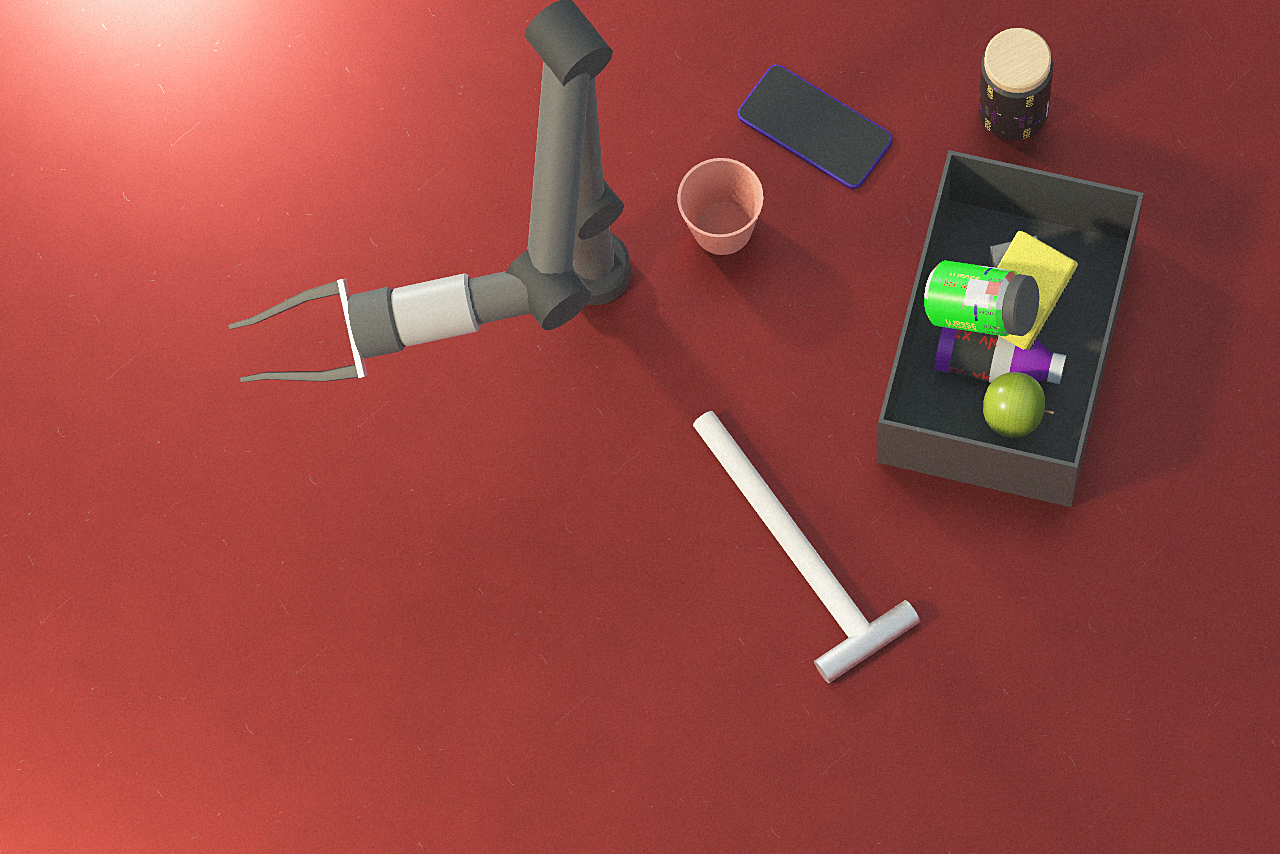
**Question:** Please tell me the depth of the bottle located at (994, 357) as seen from the camera.
(a) 4.13 meters
(b) 6.30 meters
**Answer:** (a)

**Question:** does the point at (1081, 432) sit further than 5.4 meters away from the lens
(a) No
(b) Yes
**Answer:** (a)

**Question:** How far into the scene is the hammer located at (808, 561), counting from the camera?
(a) 4.10 meters
(b) 2.81 meters
**Answer:** (a)

**Question:** How far off is the jar located at (981, 299) from whoever took this picture?
(a) 20.47 meters
(b) 11.92 meters
(c) 4.04 meters
(d) 6.94 meters
**Answer:** (c)

